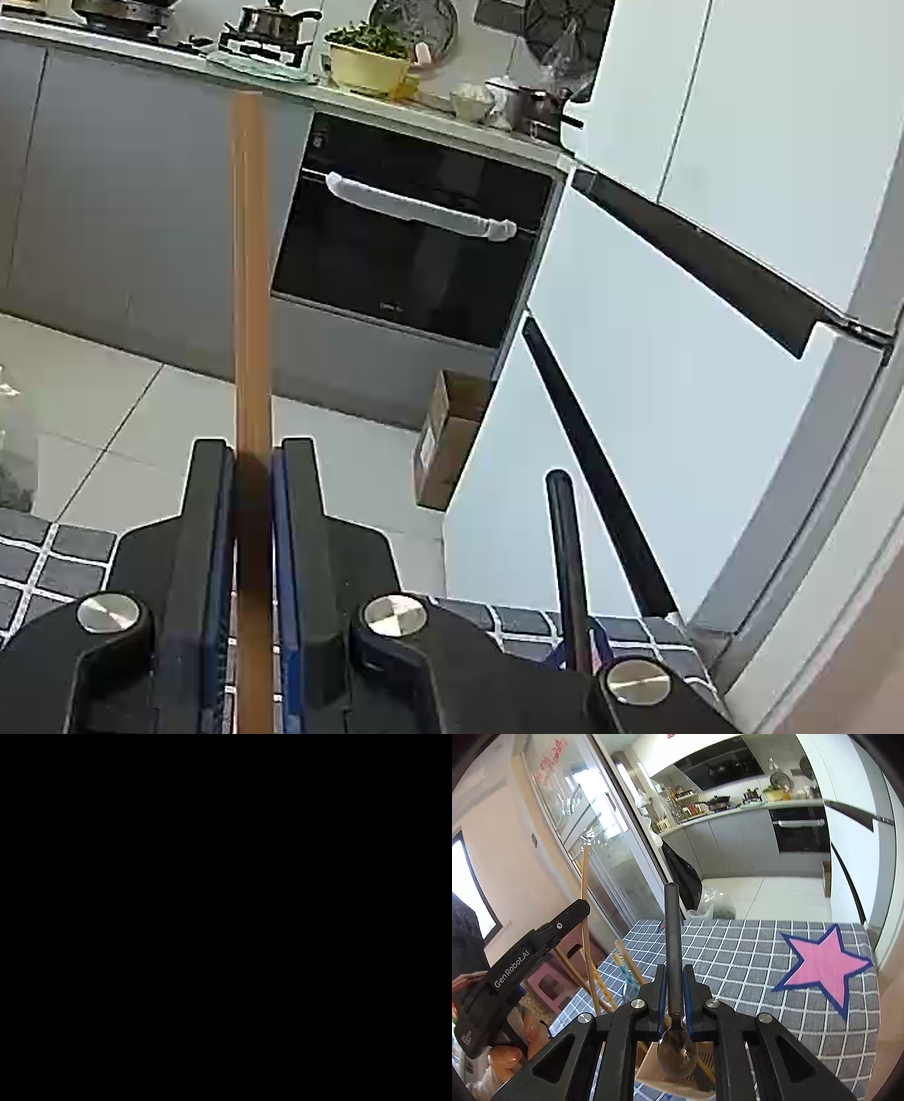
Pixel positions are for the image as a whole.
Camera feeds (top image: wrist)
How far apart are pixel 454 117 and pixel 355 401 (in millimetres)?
779

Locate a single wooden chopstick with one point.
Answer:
(248, 309)

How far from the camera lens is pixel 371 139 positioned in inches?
69.00

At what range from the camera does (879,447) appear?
0.46 m

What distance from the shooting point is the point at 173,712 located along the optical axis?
0.228ft

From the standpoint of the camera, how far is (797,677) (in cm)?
47.5

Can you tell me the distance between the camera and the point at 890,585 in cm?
43.6

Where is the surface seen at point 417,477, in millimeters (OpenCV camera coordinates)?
(-74, 254, 1789)

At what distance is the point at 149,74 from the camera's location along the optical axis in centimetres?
162.8

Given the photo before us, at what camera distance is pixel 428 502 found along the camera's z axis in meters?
1.71

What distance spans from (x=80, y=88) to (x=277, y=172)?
532mm

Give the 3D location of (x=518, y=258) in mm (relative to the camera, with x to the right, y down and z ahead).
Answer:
(169, -262, 1901)

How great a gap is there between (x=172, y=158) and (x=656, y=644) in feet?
5.19

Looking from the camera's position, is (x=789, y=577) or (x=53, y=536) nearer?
(x=53, y=536)

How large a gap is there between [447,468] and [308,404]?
0.48 metres

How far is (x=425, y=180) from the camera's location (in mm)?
1806

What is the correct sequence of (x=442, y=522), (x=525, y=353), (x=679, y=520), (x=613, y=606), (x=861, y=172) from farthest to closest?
(x=442, y=522) > (x=525, y=353) > (x=613, y=606) > (x=679, y=520) > (x=861, y=172)

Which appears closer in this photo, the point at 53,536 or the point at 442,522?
the point at 53,536
